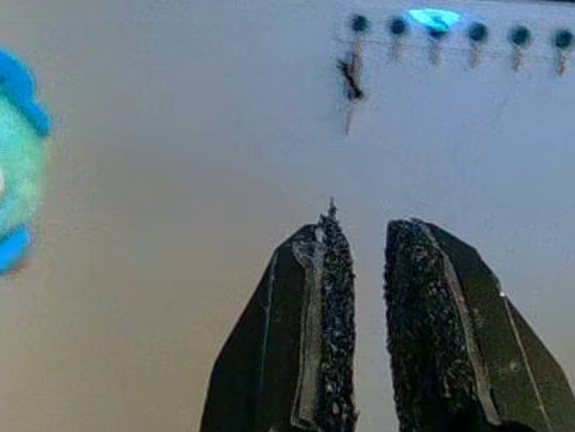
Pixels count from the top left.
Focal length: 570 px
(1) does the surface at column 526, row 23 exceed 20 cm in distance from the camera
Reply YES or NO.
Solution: YES
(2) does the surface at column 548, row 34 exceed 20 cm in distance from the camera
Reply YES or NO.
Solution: YES
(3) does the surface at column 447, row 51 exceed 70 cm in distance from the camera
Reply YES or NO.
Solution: NO
